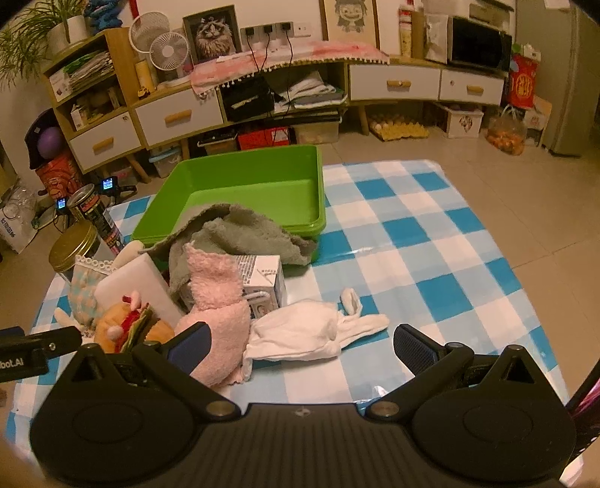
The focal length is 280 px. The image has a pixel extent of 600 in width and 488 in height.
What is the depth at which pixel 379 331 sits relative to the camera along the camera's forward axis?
0.880 feet

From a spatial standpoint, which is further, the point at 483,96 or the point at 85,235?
the point at 483,96

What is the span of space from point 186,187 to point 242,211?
0.828 ft

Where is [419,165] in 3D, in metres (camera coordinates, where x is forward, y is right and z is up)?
(0.477, 0.223, 0.180)

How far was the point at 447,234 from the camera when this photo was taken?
349mm

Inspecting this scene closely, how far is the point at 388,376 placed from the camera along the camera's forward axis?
0.235m

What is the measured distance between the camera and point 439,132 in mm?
1264

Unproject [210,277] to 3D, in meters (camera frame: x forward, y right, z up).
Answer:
(0.217, -0.073, -0.014)

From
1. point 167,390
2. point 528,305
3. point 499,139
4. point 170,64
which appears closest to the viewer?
point 167,390

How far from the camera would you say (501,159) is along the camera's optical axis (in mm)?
1074

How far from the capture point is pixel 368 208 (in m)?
0.401

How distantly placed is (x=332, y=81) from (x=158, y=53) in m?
0.790

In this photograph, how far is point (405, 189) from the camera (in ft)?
1.396

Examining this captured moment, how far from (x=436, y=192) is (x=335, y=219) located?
0.610 ft

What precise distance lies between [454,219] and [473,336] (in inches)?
7.53

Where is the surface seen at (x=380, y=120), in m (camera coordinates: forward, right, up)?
(1.248, 0.399, 0.709)

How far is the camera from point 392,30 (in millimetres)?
1016

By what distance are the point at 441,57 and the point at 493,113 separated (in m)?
0.509

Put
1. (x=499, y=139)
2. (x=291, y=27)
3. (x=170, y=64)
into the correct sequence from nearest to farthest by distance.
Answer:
1. (x=170, y=64)
2. (x=291, y=27)
3. (x=499, y=139)

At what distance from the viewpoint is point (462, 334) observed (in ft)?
0.824

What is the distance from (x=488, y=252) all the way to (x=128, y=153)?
133.9 cm

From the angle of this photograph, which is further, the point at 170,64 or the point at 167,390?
the point at 170,64

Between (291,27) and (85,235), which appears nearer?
(85,235)
